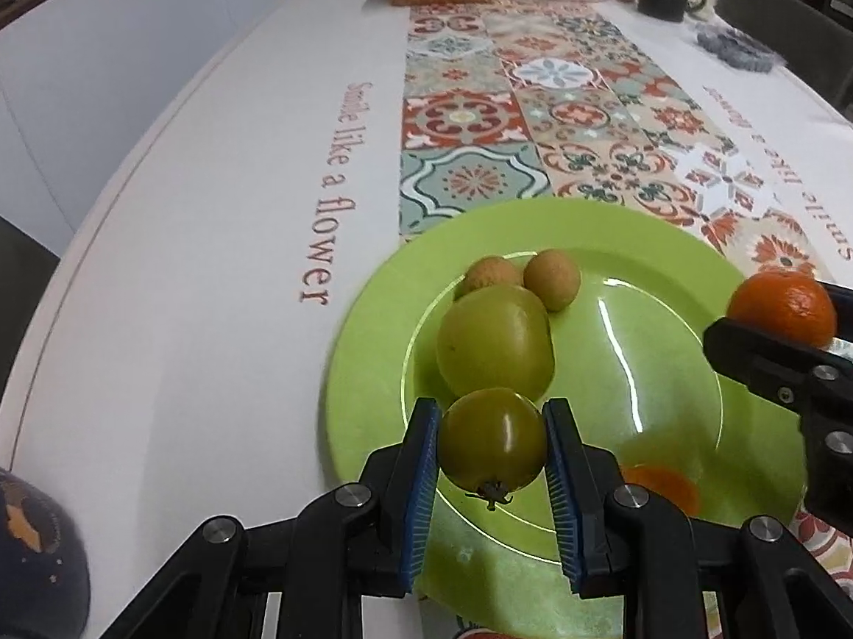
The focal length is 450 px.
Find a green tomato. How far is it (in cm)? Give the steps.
Location: (492, 436)
Opposite edges: (451, 481), (533, 404)
Apparent size = sqrt((533 - 451)**2 + (481 - 404)**2) = 112 px
Physical size ~ 2.7 cm
Distance from the camera = focal length * physical size / apparent size = 450 * 2.7 / 112 = 10.8 cm
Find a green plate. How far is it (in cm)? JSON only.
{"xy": [681, 254], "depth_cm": 23.2}
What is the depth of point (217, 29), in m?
1.204
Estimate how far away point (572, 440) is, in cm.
9.6
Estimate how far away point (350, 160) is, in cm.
31.0
